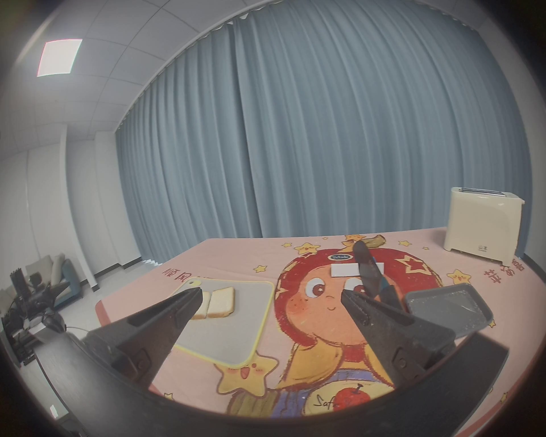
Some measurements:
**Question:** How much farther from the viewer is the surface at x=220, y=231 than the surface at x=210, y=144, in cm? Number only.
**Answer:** 21.3

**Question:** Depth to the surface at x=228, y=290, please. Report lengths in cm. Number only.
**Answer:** 29.3

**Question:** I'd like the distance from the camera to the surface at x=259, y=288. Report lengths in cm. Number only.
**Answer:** 30.3

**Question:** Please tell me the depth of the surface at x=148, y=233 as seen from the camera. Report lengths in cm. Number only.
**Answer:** 192.9

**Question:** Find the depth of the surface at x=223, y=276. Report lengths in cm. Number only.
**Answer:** 37.4

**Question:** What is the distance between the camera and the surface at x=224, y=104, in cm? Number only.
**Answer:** 97.8

